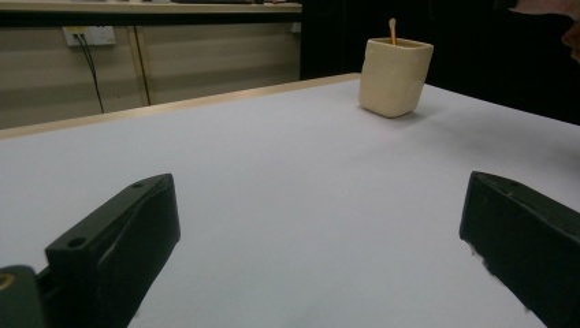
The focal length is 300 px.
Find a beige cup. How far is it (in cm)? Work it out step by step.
Location: (396, 67)
Edge pixels: (362, 71), (423, 83)
Span in pixels = sqrt((423 - 362)**2 + (83 - 71)**2) = 62 px
True span ~ 9.6 cm
Depth = focal length * true span / span in pixels = 300 * 9.6 / 62 = 46.5 cm
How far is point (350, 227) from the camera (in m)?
0.258
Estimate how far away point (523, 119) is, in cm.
51.2
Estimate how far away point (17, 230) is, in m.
0.233
